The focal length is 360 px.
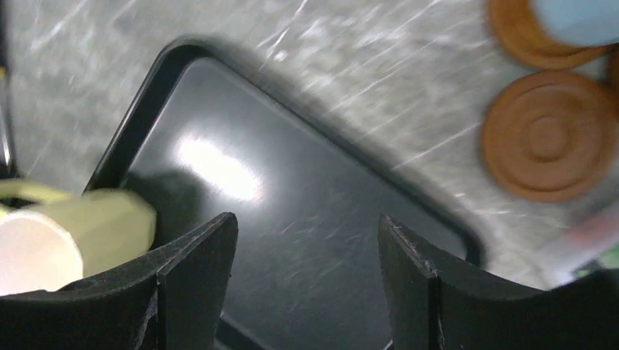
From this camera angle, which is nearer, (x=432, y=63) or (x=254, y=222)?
(x=432, y=63)

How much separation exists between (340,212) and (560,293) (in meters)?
0.300

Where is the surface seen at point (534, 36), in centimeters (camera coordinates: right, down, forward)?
(17.9, -11.0, 27.8)

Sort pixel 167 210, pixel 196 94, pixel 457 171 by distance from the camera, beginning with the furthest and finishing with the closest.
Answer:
pixel 167 210, pixel 196 94, pixel 457 171

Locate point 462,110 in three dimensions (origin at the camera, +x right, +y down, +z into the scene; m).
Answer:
(0.132, -0.056, 0.306)

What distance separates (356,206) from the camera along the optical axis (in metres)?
0.334

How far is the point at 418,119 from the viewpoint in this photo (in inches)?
12.32

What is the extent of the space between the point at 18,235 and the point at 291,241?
21.2 cm

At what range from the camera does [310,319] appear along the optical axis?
0.362 m

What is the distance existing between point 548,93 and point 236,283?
33.2cm

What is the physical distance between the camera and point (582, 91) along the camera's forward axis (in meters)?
0.281

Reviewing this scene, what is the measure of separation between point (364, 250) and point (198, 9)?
26.8 cm

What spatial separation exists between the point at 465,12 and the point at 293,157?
0.626 feet

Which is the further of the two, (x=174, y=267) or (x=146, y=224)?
(x=146, y=224)

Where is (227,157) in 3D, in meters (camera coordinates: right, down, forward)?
(-0.077, -0.017, 0.345)

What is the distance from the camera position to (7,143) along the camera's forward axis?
37.6 cm

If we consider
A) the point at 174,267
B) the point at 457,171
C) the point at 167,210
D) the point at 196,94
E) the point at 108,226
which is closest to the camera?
the point at 174,267

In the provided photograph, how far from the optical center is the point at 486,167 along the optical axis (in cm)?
31.0

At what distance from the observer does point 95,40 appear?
345 millimetres

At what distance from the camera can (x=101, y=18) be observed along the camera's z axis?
1.116ft

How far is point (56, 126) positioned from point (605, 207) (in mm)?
522

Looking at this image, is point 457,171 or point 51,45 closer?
point 457,171

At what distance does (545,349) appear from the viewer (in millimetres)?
43
